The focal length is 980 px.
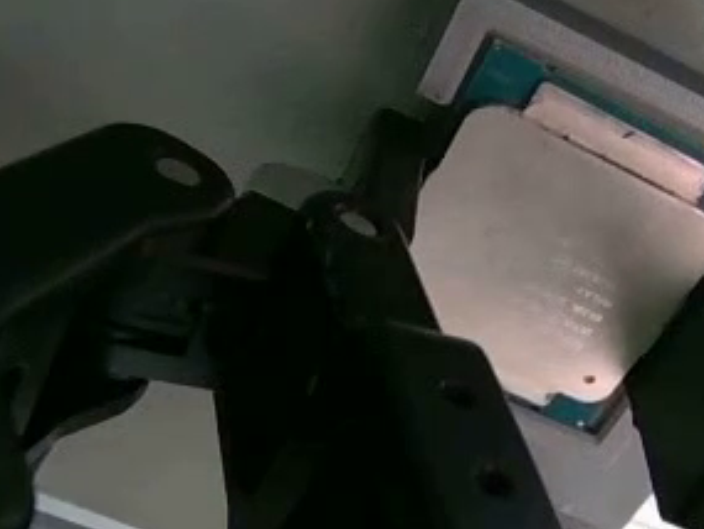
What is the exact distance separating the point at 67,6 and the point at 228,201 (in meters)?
0.058

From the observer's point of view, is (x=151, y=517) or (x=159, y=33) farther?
(x=151, y=517)

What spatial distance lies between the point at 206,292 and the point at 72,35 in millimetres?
66

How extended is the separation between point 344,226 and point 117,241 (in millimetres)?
27

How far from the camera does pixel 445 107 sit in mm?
140

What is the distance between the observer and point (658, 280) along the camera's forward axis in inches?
5.72

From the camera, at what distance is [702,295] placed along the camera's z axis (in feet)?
0.473

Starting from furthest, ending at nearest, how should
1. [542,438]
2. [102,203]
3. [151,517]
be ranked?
1. [151,517]
2. [542,438]
3. [102,203]

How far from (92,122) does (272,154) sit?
29 mm

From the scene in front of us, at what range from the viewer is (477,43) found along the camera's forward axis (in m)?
0.131

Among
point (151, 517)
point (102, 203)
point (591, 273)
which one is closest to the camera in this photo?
point (102, 203)

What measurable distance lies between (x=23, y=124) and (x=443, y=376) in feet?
0.329

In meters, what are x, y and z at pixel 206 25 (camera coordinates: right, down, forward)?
(-0.021, -0.035, 0.150)

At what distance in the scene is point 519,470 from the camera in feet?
0.270

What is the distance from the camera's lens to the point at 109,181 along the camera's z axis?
104mm

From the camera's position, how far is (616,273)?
0.478ft

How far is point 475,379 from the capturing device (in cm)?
9.2

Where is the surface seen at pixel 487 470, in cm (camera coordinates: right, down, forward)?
(1.1, 1.7, 8.1)

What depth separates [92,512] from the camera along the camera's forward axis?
0.217m

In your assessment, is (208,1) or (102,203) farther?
(208,1)

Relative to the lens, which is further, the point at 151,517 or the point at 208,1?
the point at 151,517

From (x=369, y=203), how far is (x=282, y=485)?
0.038 meters

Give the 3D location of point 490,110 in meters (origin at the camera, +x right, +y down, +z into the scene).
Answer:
(0.019, -0.021, 0.134)
